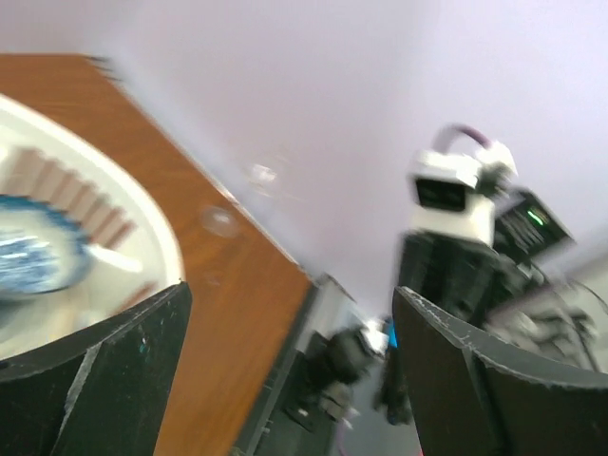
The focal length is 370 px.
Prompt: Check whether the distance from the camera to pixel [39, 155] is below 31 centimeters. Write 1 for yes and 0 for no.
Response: 0

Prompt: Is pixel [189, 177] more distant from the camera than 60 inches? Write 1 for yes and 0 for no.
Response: 0

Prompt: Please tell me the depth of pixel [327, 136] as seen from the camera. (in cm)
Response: I'd say 79.6 centimeters.

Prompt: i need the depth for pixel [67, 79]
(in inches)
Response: It's roughly 27.2 inches from the lens.

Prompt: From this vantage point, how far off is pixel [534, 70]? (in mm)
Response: Close to 641 millimeters.

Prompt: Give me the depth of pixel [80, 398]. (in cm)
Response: The camera is 7.4 centimeters from pixel [80, 398].

